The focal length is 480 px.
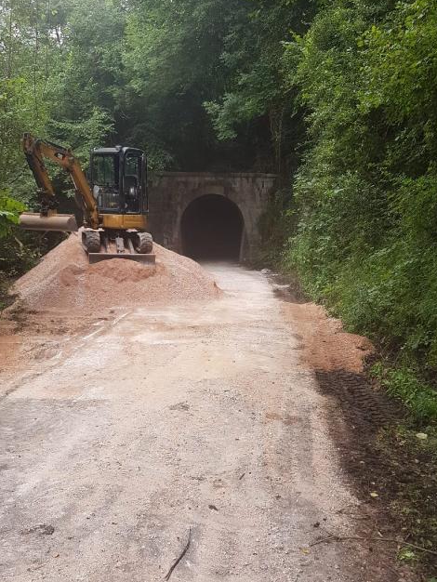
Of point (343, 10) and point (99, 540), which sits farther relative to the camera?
point (343, 10)

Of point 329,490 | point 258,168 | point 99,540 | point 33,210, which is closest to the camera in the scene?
point 99,540

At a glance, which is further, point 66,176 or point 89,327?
point 66,176

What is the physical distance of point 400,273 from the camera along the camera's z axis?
23.7 feet

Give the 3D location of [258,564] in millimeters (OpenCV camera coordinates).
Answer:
(230, 1592, 2751)

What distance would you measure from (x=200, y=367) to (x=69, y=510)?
10.3 ft

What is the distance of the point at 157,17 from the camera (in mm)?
22053

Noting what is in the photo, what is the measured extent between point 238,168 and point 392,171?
15.3 meters

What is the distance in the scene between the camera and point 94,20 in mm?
24729

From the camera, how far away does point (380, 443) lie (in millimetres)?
4330

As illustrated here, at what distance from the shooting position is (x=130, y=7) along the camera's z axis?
2563cm

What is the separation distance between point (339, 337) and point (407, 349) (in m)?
1.69

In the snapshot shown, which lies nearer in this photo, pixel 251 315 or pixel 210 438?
pixel 210 438

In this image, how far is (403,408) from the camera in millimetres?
5029

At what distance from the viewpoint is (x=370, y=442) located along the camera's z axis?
436 centimetres

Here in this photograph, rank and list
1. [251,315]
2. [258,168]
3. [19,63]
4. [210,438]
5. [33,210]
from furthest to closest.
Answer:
[258,168], [33,210], [19,63], [251,315], [210,438]

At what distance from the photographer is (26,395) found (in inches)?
214

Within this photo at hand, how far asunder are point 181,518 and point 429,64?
6.30m

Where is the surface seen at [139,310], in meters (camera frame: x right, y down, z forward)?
(-1.69, 0.41, 10.30)

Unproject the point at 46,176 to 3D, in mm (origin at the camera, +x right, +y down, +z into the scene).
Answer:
(-4321, -2887, 12380)

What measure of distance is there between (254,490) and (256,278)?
13.7 metres

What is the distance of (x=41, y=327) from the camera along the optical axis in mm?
8842

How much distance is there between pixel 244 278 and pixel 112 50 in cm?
1486
